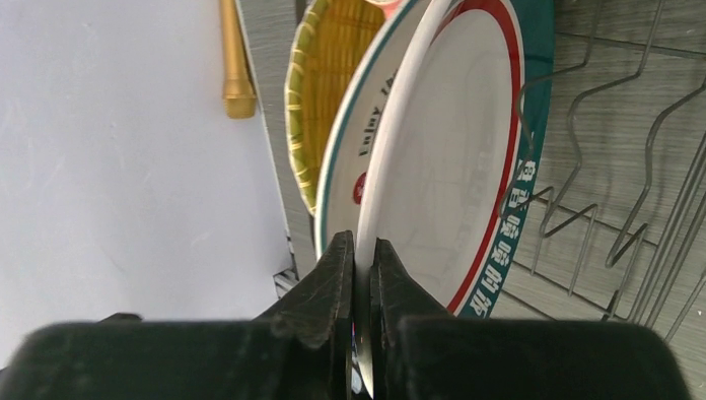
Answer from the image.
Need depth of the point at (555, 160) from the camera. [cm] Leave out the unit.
30.8
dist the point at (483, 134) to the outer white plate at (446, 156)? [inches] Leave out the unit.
1.2
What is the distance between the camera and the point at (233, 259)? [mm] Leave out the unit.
714
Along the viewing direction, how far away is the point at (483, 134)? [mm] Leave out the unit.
203
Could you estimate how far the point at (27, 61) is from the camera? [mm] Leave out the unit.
493
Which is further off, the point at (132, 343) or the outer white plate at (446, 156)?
outer white plate at (446, 156)
